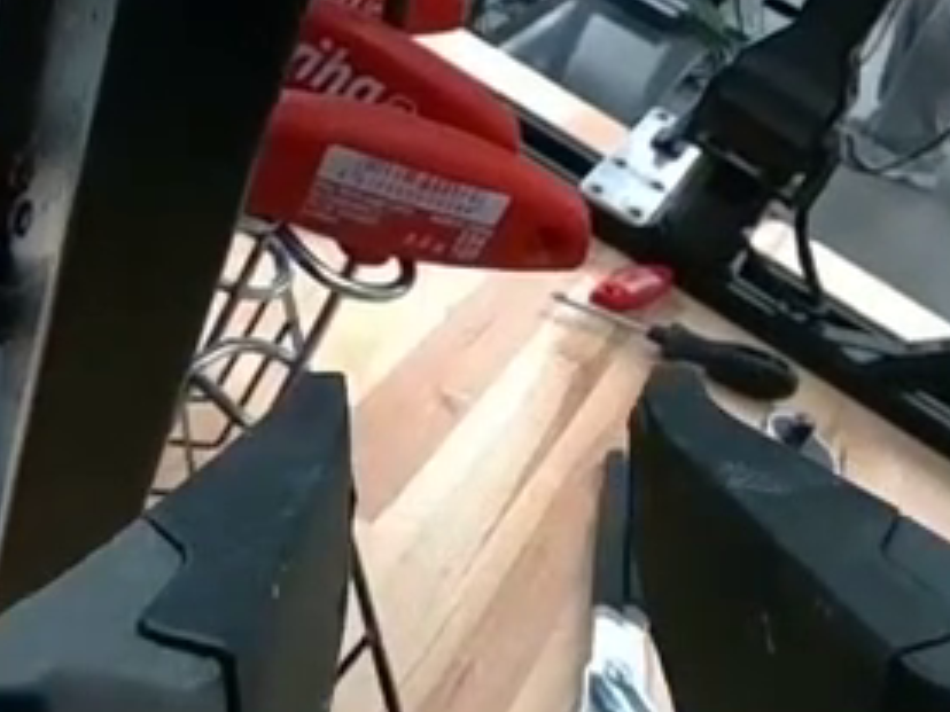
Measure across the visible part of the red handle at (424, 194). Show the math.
Actual size ≈ 2.3 cm
Edges: (405, 256), (446, 128)
Apparent size = √((446 - 405)² + (256 - 128)²) = 134 px
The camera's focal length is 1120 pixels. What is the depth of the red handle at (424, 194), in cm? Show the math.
Distance from the camera = focal length · actual size / apparent size = 1120 · 2.3 / 134 = 19.2 cm
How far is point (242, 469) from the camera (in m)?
0.082
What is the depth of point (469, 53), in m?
0.882
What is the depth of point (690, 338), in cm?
65.7
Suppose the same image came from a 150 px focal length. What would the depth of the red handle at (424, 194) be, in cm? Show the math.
Distance from the camera = focal length · actual size / apparent size = 150 · 2.3 / 134 = 2.6 cm
